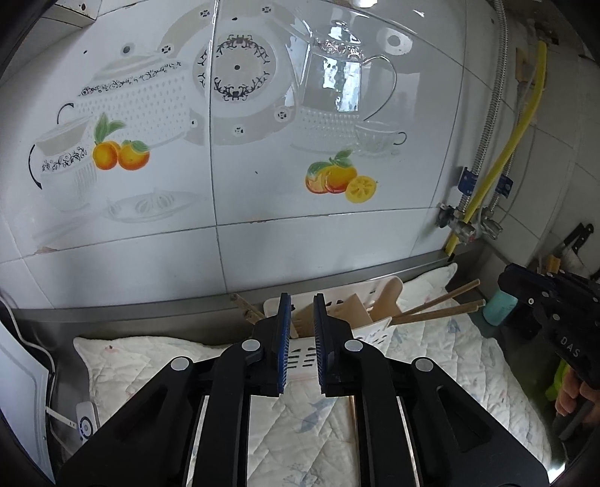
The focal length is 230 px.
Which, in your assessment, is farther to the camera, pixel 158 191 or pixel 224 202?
pixel 224 202

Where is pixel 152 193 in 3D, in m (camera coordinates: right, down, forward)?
(-0.150, -0.049, 0.193)

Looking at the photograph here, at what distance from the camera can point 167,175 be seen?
19.0 centimetres

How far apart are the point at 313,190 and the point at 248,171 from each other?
0.079 metres

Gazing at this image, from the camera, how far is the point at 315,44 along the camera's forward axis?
159mm

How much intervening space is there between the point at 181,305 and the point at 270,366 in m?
0.262

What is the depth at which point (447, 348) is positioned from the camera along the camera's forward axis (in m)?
0.362

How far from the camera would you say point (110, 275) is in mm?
221

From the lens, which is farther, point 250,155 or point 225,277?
point 225,277

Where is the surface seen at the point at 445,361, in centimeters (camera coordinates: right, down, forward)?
(27.5, 23.0, 33.8)

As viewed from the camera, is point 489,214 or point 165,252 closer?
point 165,252

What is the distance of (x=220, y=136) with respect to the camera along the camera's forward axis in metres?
0.188

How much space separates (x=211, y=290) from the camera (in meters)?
0.295

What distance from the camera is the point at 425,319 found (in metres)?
0.258

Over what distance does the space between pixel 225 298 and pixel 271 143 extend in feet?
0.681

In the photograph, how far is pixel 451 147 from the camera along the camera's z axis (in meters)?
0.287

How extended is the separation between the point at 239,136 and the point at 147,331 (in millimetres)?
284
